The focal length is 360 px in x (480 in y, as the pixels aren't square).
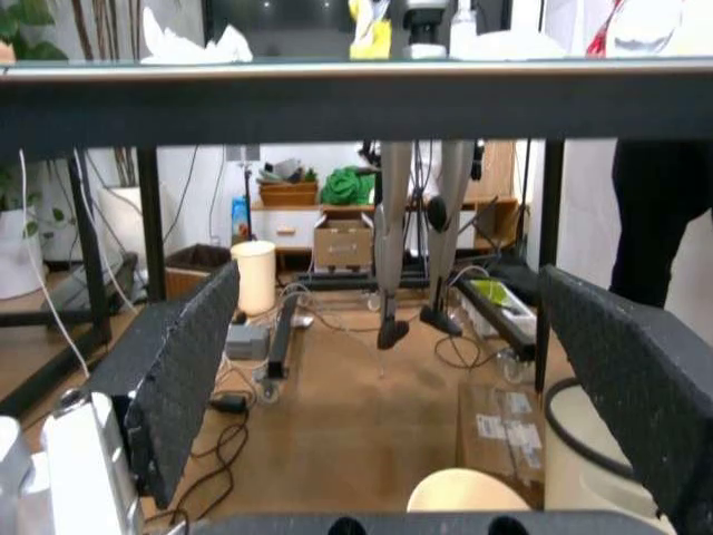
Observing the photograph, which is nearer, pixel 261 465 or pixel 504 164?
pixel 261 465

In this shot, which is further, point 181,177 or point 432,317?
point 181,177

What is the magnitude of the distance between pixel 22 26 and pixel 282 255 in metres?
1.902

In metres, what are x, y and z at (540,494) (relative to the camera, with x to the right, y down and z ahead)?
(0.393, 0.359, 0.759)

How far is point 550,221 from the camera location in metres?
1.049

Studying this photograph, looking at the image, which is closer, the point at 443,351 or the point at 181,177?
the point at 443,351

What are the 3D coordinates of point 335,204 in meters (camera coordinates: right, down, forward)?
(-0.130, -0.321, 2.416)

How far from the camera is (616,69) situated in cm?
27.9

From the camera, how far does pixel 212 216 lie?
106.10 inches

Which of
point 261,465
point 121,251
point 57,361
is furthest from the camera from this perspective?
point 121,251

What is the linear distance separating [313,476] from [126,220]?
1853 mm

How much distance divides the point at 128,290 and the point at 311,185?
120.7 centimetres

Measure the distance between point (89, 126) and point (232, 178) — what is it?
2.507 meters

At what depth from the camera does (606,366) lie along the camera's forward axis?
98 millimetres

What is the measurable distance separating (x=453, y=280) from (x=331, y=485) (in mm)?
1302

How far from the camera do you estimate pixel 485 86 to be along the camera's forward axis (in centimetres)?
28.1

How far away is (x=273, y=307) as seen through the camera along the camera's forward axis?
207.1 centimetres

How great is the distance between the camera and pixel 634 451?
96mm

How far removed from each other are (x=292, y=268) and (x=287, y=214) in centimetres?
34.3

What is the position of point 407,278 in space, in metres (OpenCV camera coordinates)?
(0.307, 0.042, 2.139)

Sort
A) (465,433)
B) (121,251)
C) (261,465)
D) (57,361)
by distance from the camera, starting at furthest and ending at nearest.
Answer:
1. (121,251)
2. (57,361)
3. (261,465)
4. (465,433)

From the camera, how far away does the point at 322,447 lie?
1179 millimetres

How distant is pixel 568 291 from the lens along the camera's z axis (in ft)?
0.363
